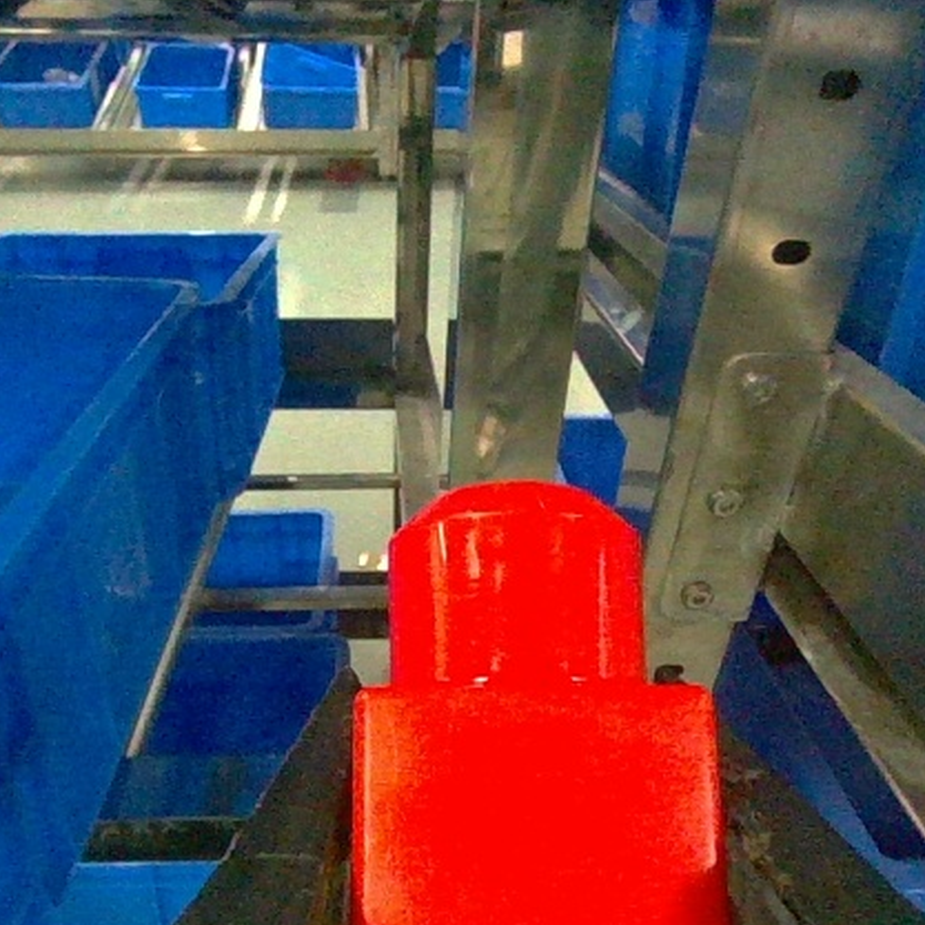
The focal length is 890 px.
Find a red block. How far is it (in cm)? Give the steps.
Position in the image: (540, 872)
Edges: (353, 763), (717, 763)
Span in pixels = 717 - 353 = 364 px
True span ≈ 3.2 cm
Depth = focal length × true span / span in pixels = 890 × 3.2 / 364 = 7.8 cm
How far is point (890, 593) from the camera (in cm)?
28.2
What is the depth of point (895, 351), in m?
0.312
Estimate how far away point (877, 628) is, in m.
0.288
